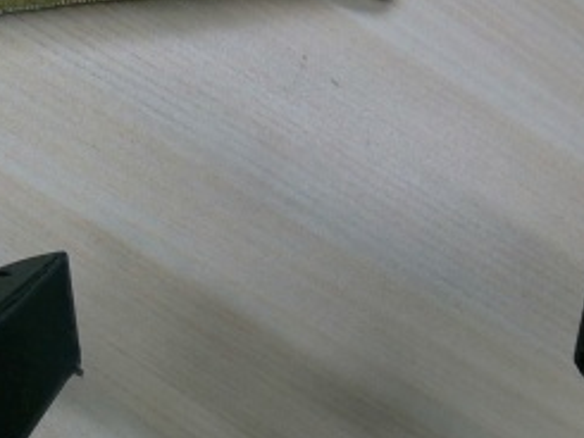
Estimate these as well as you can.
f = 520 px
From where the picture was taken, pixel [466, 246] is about 14 centimeters away.
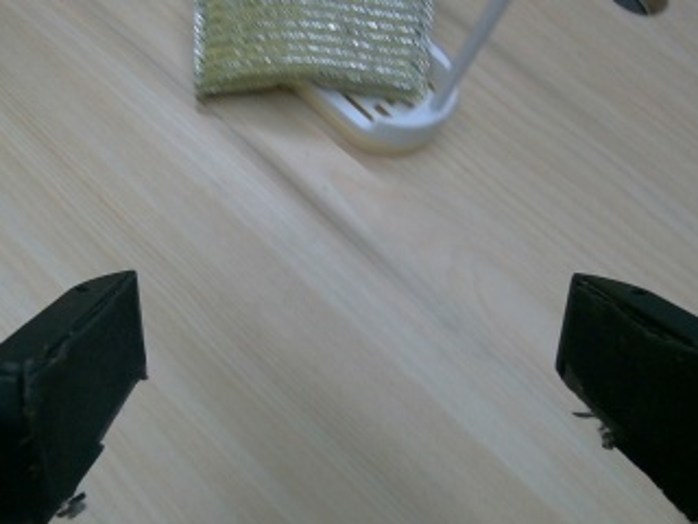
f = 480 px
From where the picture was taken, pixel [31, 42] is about 24 centimeters away.
